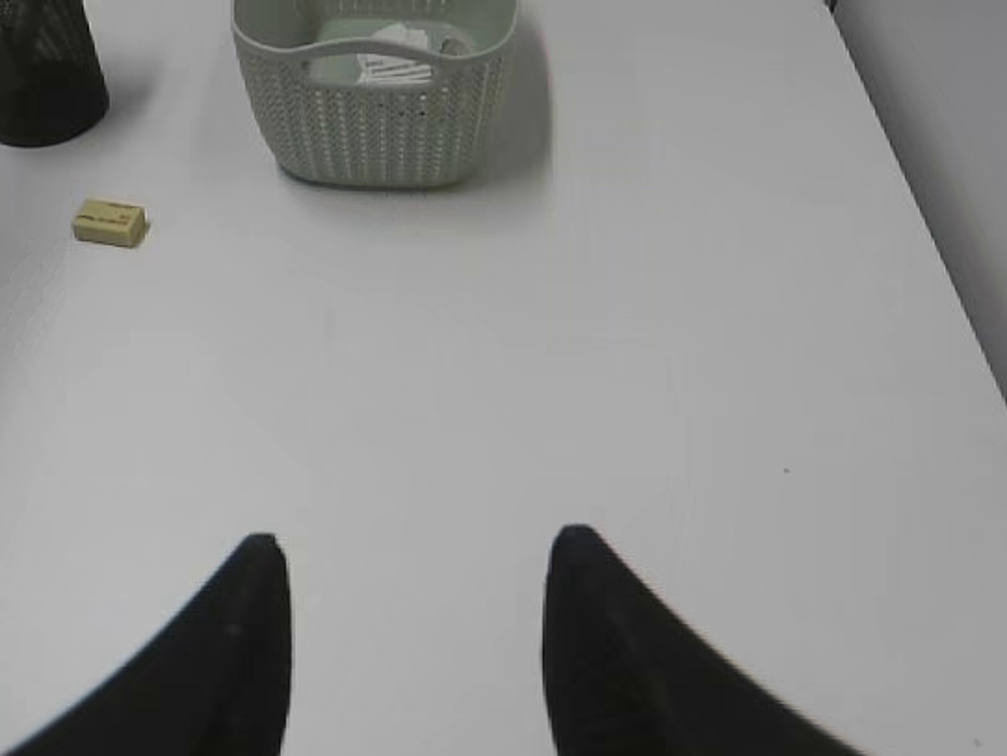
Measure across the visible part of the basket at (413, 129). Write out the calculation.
True size ≈ 13.3 cm
Opposite edges: (249, 94), (502, 94)
Apparent size = 502 - 249 = 253 px
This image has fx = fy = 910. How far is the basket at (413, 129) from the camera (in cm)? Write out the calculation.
Distance from the camera = focal length × true size / apparent size = 910 × 13.3 / 253 = 47.8 cm
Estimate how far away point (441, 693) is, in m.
0.348
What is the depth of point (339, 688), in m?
0.348
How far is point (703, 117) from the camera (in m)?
0.572
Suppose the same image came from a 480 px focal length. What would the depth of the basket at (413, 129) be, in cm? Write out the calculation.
Distance from the camera = focal length × true size / apparent size = 480 × 13.3 / 253 = 25.2 cm
